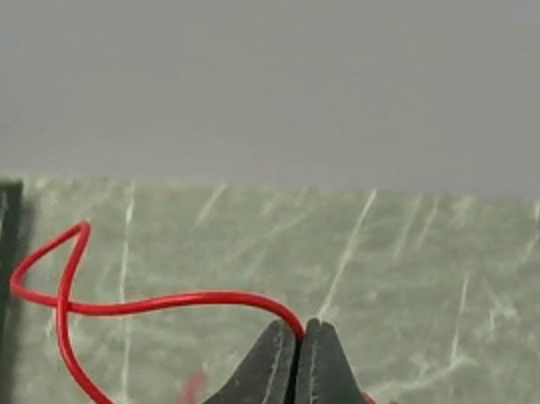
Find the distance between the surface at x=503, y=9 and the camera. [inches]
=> approx. 24.8 inches
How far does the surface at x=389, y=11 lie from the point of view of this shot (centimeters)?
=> approx. 64.5 centimeters
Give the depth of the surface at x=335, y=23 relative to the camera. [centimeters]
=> approx. 65.9 centimeters
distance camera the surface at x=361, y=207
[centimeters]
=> approx. 76.8 centimeters
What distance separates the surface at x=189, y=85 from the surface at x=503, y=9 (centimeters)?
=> approx. 28.1 centimeters
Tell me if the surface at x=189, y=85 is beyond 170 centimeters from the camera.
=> no
